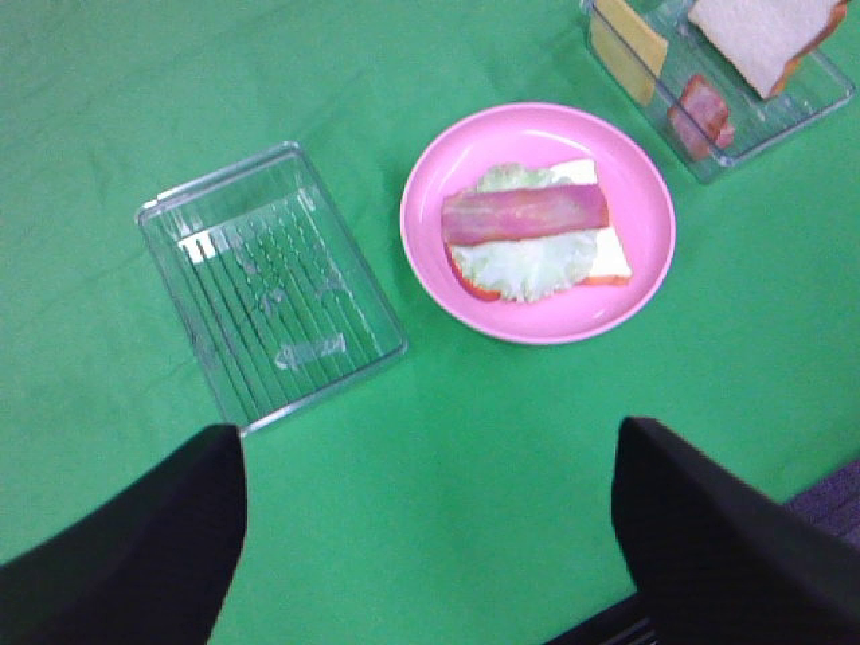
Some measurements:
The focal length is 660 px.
Please report the left/right offset of the thin pinkish-red bacon strip seen at (476,218) from the gripper.
1. 44 mm to the left
2. 44 mm to the right
Answer: 2
Which direction and how far sideways to align the fingertips with the sandwich seen at (530,234)?
1. 85 mm to the left
2. 85 mm to the right
Answer: 2
how far left or right do the fingers have to go to be in line with the container seen at (288,316)
1. 103 mm to the right
2. 103 mm to the left
Answer: 2
Along the approach direction, how far must the gripper still advance to reach the sandwich seen at (530,234)?
1. 252 mm
2. 389 mm
Answer: 2
How far ahead along the tool axis is the container seen at (288,316) from the TCP?
1. 375 mm
2. 136 mm
3. 191 mm
4. 267 mm
Answer: 1
